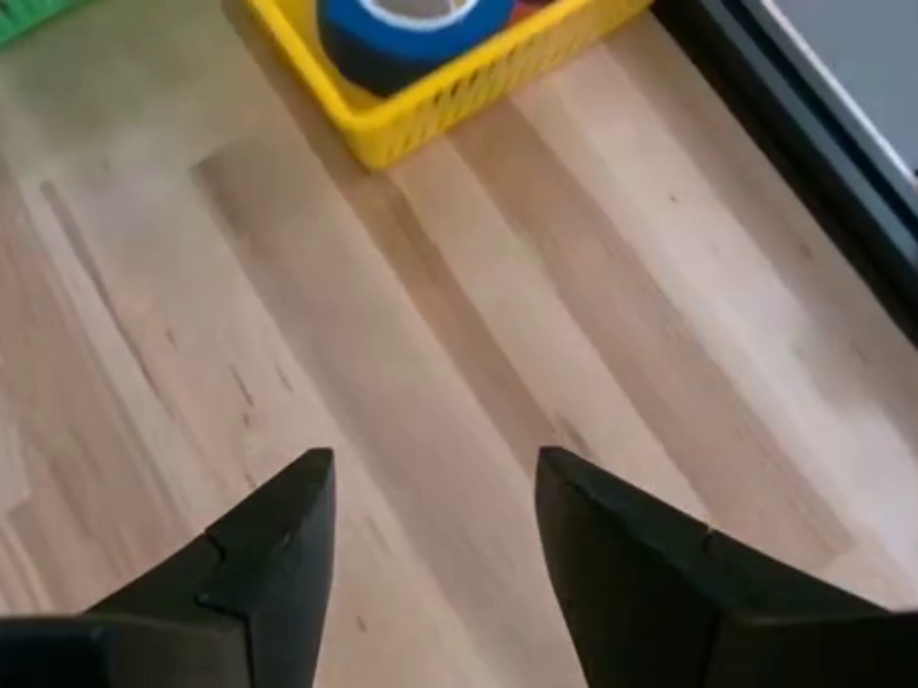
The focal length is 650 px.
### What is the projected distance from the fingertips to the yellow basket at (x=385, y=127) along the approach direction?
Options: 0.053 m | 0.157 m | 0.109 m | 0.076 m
0.109 m

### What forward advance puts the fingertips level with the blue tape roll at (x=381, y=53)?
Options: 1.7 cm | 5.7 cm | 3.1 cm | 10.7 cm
10.7 cm

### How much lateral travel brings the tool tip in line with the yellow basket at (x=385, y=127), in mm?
11 mm left.

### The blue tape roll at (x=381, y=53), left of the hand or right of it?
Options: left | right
left

